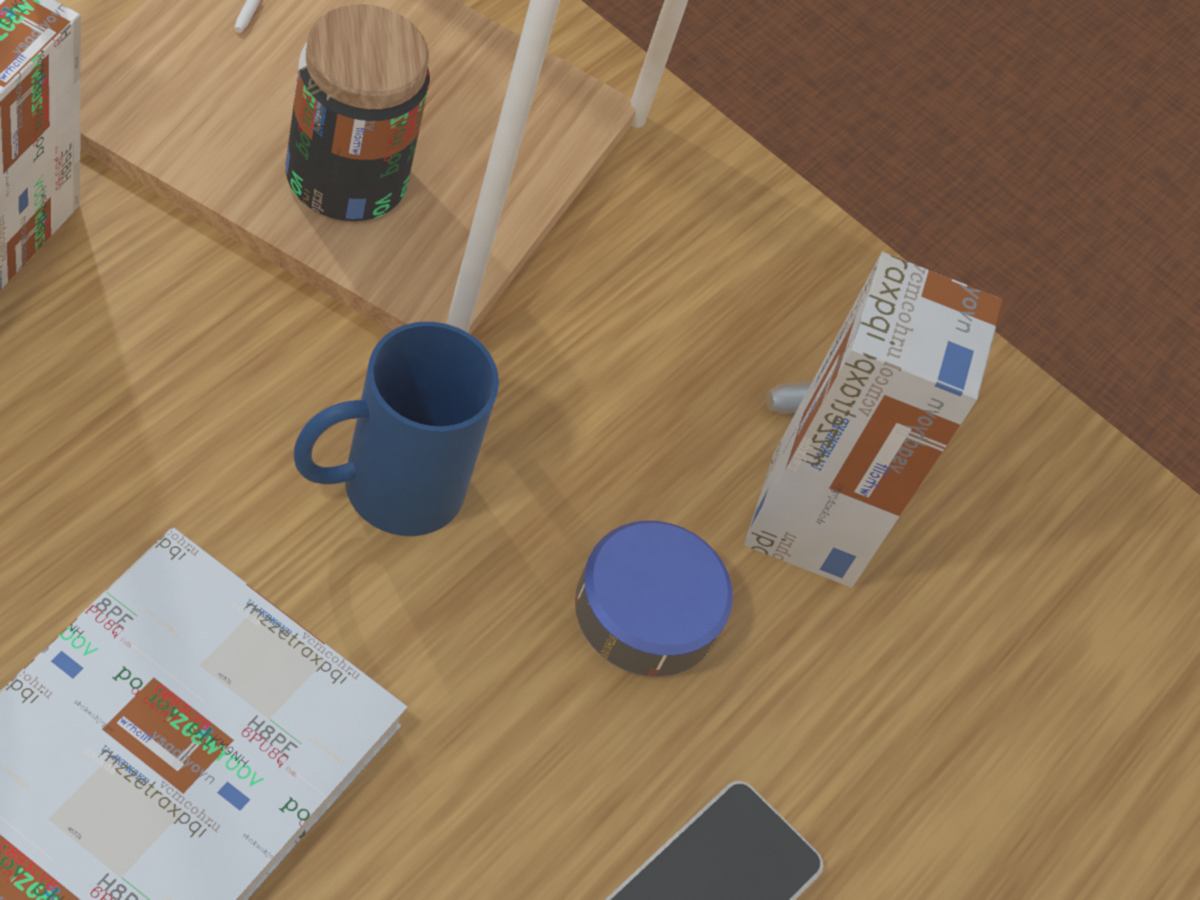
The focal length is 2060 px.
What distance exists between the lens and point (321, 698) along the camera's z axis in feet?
3.531

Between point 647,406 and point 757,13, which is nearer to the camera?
point 647,406

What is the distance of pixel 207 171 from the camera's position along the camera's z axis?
1.254m

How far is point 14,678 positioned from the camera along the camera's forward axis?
1.047m

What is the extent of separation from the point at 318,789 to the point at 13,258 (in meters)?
0.371

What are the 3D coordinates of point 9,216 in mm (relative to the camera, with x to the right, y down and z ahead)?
(-331, -131, 1153)

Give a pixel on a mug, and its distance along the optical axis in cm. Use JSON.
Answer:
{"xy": [399, 452], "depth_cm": 109.6}

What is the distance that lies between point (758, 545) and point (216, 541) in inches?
12.30

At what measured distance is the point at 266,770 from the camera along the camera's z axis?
104.9cm

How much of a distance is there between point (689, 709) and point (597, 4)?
1.325m

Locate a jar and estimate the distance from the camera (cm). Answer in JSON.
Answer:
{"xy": [357, 112], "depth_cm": 117.1}

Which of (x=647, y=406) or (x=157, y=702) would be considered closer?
(x=157, y=702)

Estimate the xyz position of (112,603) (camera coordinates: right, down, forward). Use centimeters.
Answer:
(-25.6, 8.0, 107.9)

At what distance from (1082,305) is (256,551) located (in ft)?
4.293

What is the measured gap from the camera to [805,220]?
1.357m

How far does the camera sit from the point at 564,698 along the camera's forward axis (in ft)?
3.720

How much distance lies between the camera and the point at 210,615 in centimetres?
108.8

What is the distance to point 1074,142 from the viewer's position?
2.349 m

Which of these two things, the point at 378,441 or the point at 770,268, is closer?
the point at 378,441
